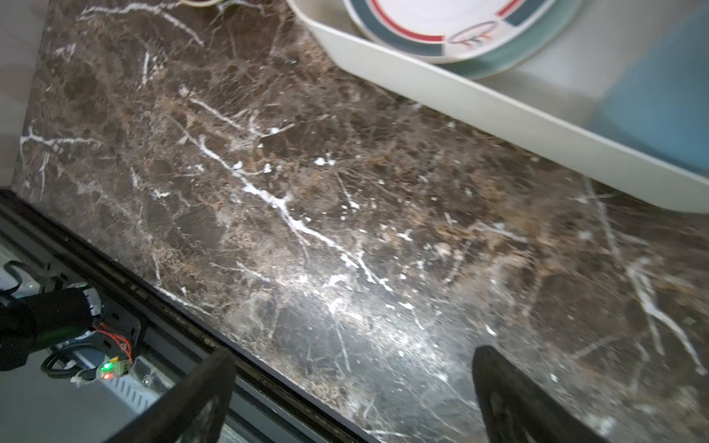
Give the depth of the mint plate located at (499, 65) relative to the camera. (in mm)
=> roughly 187 millimeters
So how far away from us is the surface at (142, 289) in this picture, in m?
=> roughly 0.329 meters
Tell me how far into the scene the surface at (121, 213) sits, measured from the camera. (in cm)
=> roughly 33.6 centimeters
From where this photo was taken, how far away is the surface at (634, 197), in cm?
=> roughly 19.1 centimeters
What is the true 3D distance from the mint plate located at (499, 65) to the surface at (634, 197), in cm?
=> roughly 14.1 centimeters
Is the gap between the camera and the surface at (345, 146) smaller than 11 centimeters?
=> no
